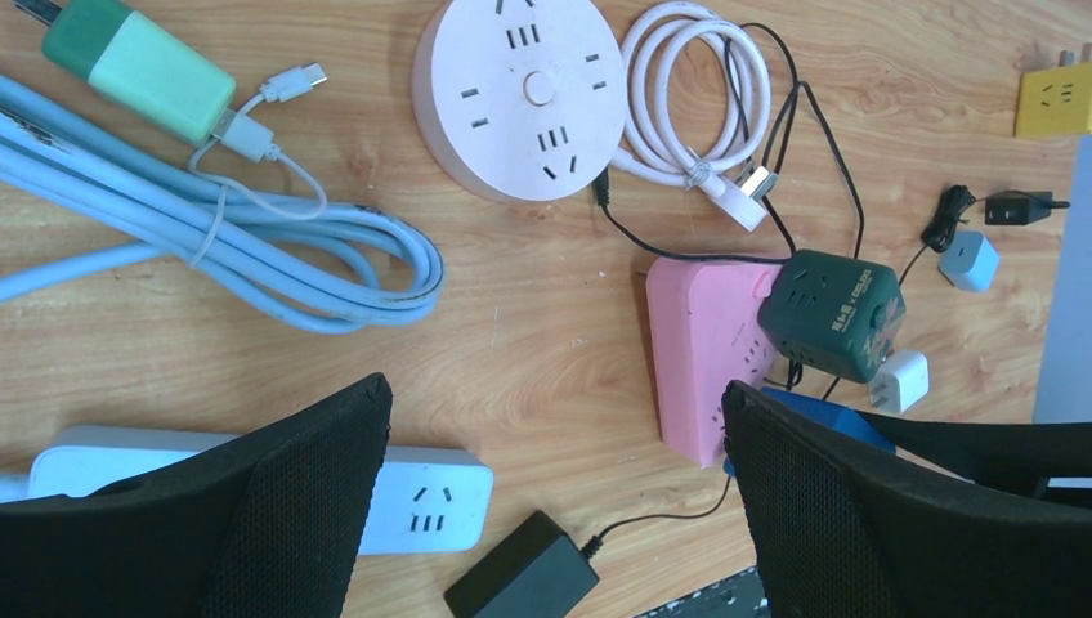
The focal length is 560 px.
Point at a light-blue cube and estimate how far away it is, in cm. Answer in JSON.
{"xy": [969, 260], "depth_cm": 48.9}
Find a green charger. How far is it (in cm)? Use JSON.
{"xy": [103, 41], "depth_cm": 16.5}
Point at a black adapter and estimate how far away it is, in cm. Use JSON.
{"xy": [532, 578], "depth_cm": 29.1}
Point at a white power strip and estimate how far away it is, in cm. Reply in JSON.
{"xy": [434, 482], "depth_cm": 25.8}
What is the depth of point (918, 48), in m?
0.441
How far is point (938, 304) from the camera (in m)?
0.519
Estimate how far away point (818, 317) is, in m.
0.309
